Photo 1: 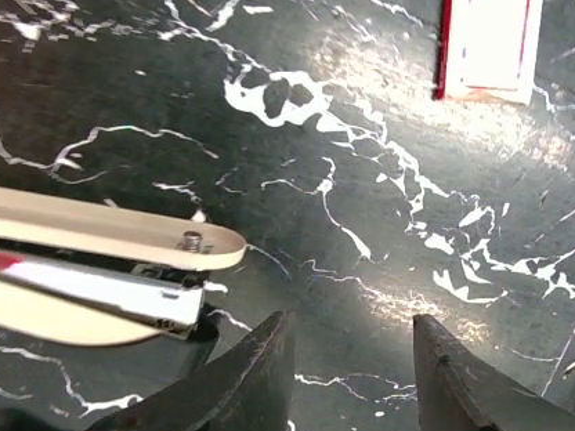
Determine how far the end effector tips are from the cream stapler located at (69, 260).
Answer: 5.0 inches
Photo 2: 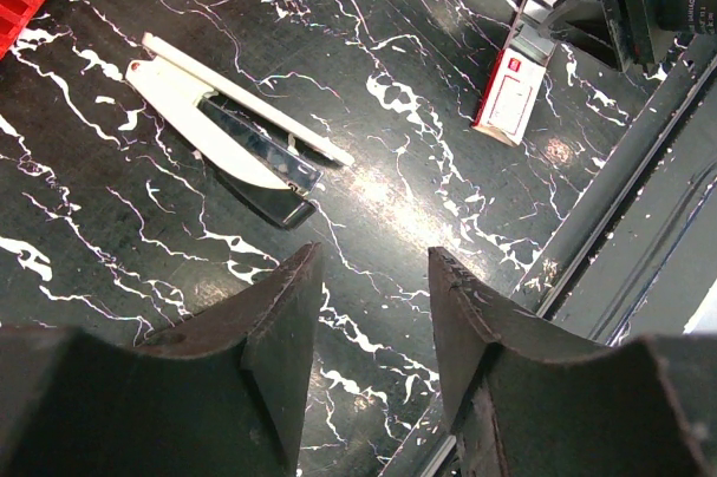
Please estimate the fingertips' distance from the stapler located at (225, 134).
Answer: 7.3 inches
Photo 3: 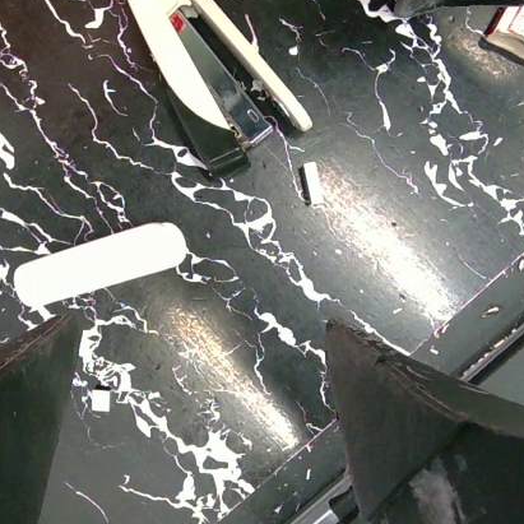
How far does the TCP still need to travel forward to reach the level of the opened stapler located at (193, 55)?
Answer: 8.3 inches
